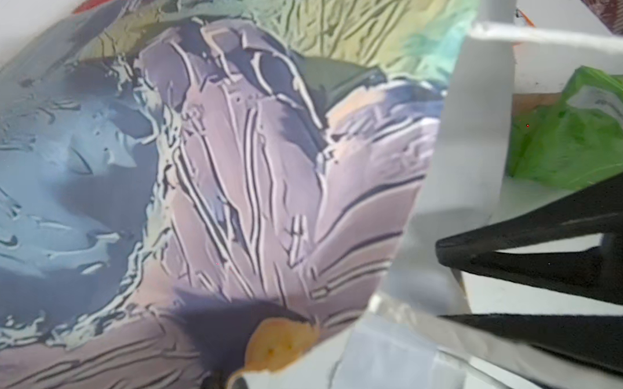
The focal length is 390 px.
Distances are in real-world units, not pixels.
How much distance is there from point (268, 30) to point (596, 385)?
15.2 cm

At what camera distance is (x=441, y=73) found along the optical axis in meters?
0.100

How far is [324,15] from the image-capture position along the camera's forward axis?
0.357 feet

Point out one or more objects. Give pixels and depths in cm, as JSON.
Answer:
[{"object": "paper bag", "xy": [149, 169], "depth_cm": 10.0}]

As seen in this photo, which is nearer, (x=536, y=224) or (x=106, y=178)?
(x=106, y=178)

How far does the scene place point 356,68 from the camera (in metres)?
0.102

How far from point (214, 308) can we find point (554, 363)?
0.128 metres

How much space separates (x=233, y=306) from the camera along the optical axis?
95mm

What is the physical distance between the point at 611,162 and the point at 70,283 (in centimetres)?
41.4

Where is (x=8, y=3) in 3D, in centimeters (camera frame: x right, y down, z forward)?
(-29.4, -17.6, 31.9)

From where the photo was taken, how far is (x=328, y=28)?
10.7cm

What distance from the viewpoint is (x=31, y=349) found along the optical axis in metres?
0.089

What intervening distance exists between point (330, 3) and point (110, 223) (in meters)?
0.083

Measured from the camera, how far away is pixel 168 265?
9.6 cm

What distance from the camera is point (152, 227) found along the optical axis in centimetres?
9.8

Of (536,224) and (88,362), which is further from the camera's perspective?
(536,224)

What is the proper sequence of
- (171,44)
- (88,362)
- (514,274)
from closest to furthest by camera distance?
(88,362) < (171,44) < (514,274)

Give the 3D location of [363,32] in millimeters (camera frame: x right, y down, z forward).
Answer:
(12, -39, 105)
